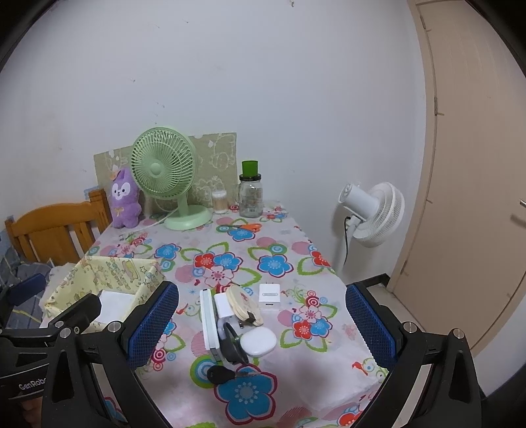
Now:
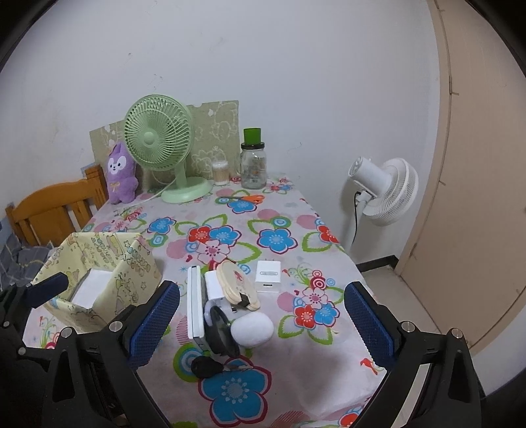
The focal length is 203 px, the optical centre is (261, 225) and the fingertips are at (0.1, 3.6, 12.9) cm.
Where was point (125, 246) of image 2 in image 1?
[140, 271]
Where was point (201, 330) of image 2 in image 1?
[216, 342]
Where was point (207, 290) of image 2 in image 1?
[217, 310]
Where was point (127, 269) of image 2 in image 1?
[147, 292]
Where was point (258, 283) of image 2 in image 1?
[261, 303]
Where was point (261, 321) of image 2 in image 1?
[265, 335]
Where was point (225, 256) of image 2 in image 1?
[229, 280]
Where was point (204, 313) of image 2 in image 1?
[218, 328]
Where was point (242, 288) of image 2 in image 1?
[248, 307]
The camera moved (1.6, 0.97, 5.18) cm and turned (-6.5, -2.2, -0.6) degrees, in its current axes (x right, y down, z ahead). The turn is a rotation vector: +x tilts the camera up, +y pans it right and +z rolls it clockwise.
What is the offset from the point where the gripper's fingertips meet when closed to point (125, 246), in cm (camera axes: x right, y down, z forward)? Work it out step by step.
In image 1: (140, 271)
Lens distortion: too large to triangulate
Estimated depth ≈ 27.7 cm
Right of the camera ≈ -22.3 cm
Down from the camera ≈ 3.4 cm
From the fingertips = (right, down, depth) - fingertips = (-22.3, 3.4, 27.7) - (0.1, 3.6, 12.9) = (-22.4, -0.2, 14.8) cm
Between the fingers? no
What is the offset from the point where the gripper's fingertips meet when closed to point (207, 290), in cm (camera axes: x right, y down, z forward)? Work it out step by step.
In image 1: (217, 310)
Lens distortion: too large to triangulate
Estimated depth ≈ 27.4 cm
Right of the camera ≈ -7.7 cm
Down from the camera ≈ 9.4 cm
From the fingertips = (right, down, depth) - fingertips = (-7.7, 9.4, 27.4) - (0.1, 3.6, 12.9) = (-7.8, 5.8, 14.5) cm
Between the fingers? no
